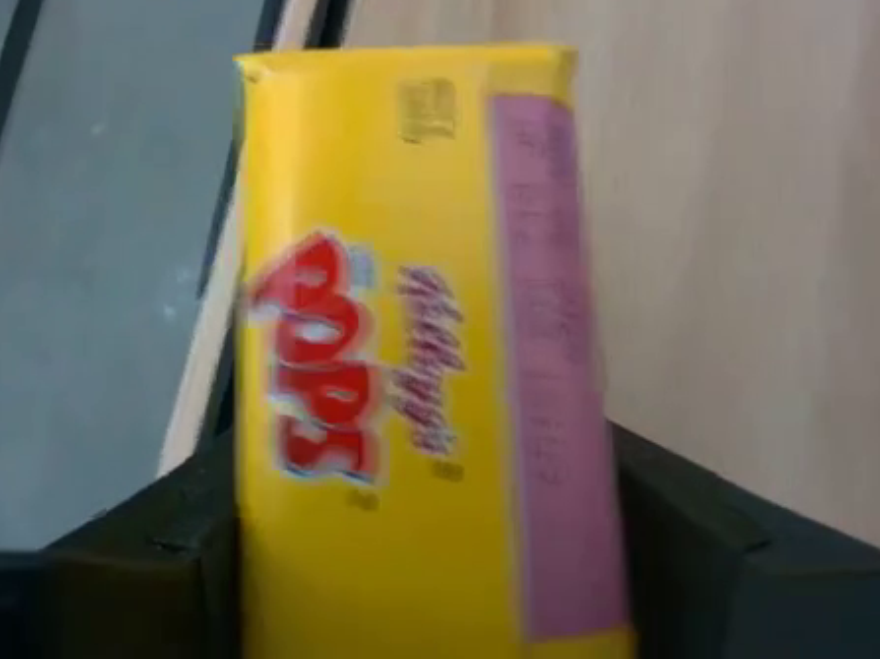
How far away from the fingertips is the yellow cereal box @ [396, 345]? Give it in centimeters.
4.2 cm
